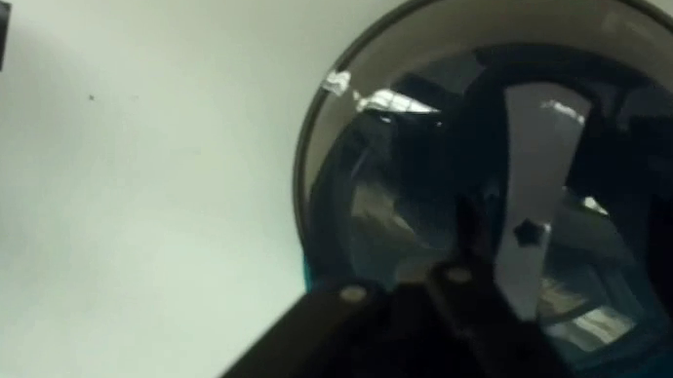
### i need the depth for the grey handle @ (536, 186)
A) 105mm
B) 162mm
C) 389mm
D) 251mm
B)

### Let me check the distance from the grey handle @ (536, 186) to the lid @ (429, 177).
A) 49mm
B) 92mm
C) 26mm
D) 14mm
C)

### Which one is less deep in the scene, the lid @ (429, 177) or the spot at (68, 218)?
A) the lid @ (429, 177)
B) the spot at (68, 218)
A)

